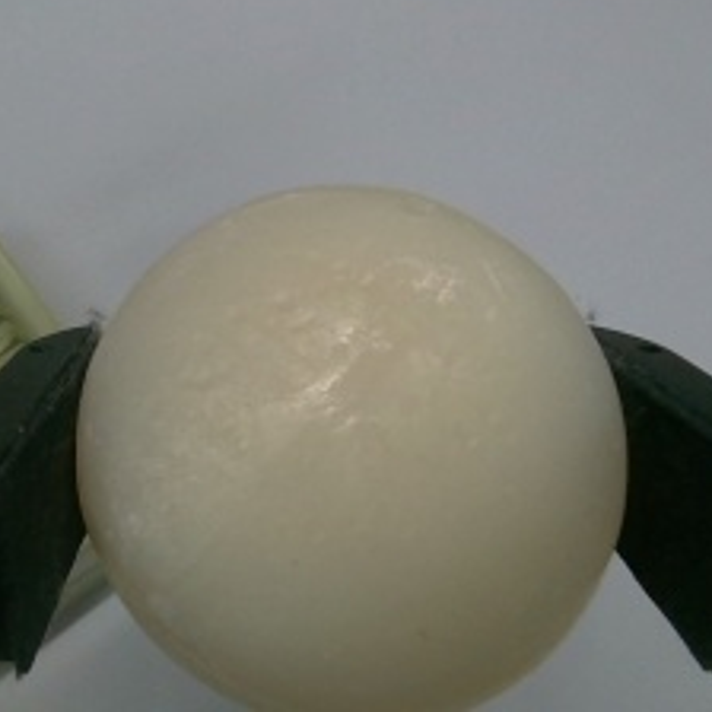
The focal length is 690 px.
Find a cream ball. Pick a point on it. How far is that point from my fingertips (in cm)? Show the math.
Where the fingertips would meet: at (319, 376), depth: about 11.4 cm
Cream ball: at (351, 433), depth: about 7.0 cm
Ahead = object depth - fingertip depth = 7.0 - 11.4 = -4.4 cm
Right of the fingertips: about -0.1 cm
Down from the fingertips: about 0.3 cm
Distance = sqrt(ahead^2 + right^2 + down^2) = sqrt((-4.4)^2 + (-0.1)^2 + 0.3^2) = 4.4 cm
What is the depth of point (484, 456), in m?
0.070
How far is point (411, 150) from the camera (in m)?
0.244
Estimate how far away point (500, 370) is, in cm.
7.3
